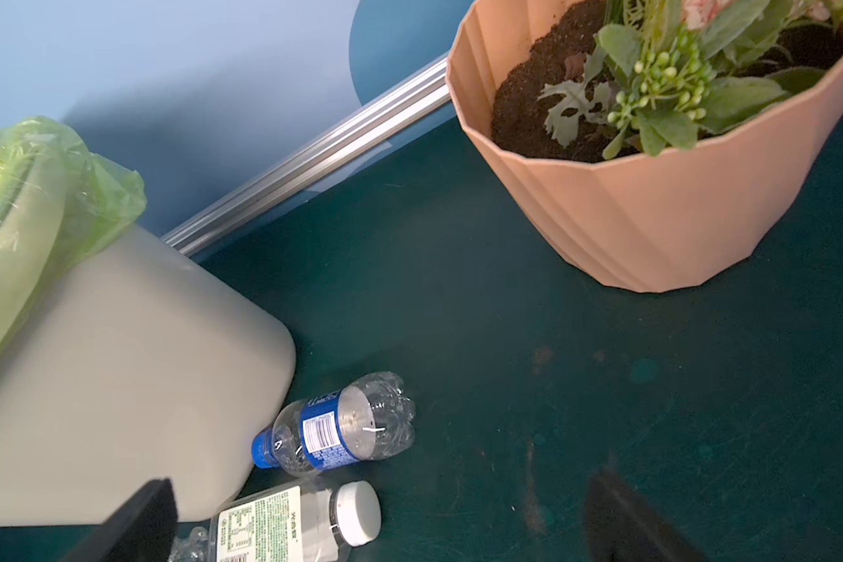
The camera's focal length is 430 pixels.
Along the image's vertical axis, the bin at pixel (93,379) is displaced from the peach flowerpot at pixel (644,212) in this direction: down.
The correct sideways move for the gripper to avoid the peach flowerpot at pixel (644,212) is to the left.
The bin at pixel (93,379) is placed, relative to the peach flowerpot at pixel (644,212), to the left in this shot.
